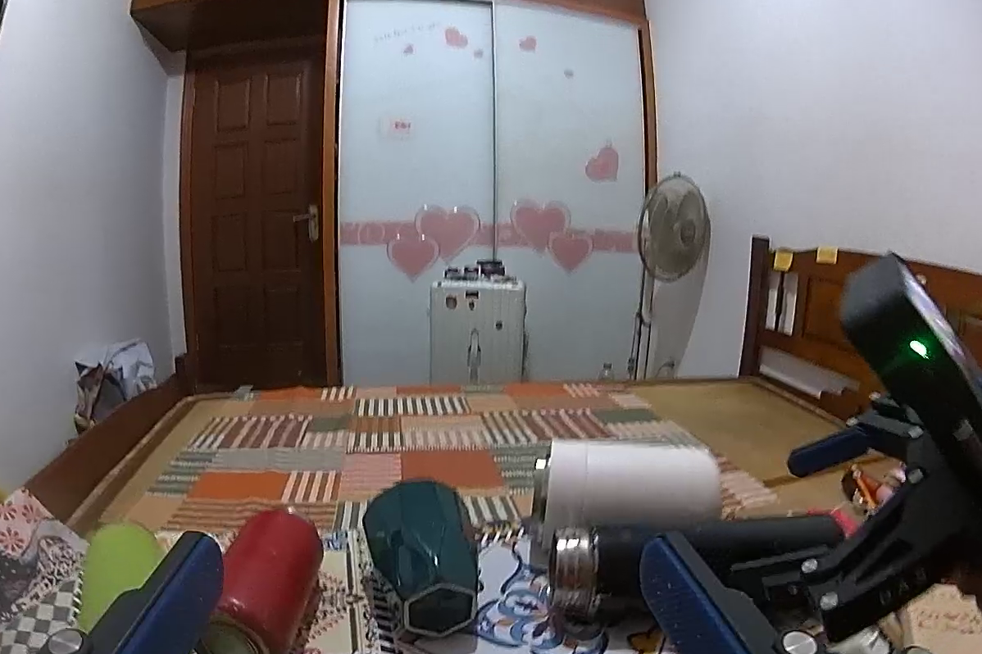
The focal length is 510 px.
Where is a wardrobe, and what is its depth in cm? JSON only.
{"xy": [489, 193], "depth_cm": 210.1}
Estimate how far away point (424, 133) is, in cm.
200.1
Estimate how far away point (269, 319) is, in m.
2.726
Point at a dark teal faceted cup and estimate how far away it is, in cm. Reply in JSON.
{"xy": [425, 561], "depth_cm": 27.1}
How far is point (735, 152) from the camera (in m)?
1.517
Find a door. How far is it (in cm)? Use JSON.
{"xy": [257, 217], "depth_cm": 255.4}
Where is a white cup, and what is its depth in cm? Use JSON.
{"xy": [629, 492], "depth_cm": 31.9}
